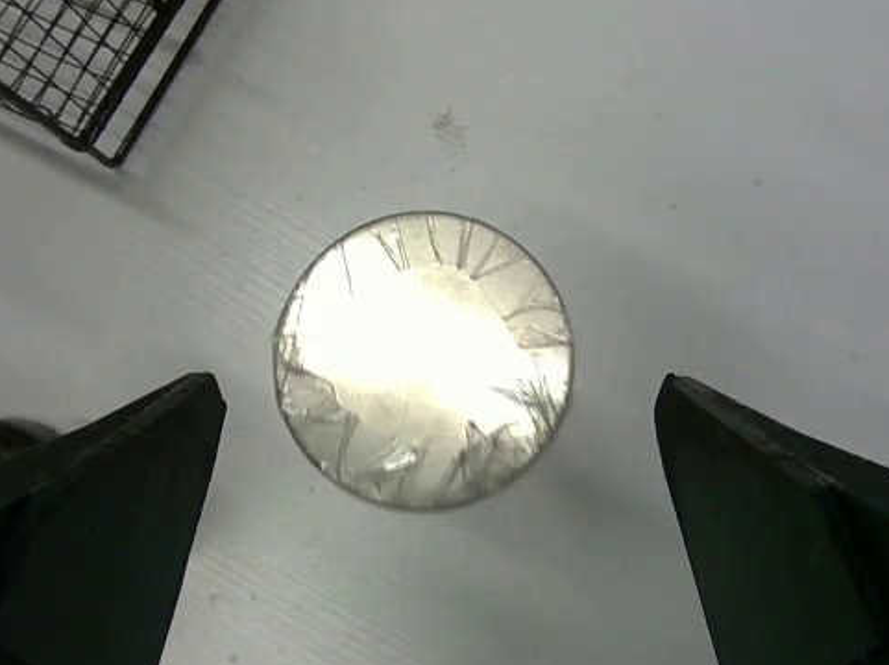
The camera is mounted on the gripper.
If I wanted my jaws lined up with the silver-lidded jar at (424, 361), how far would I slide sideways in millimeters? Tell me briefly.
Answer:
Should be 2 mm left.
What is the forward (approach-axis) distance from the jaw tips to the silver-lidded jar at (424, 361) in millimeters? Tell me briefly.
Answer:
About 12 mm, forward only.
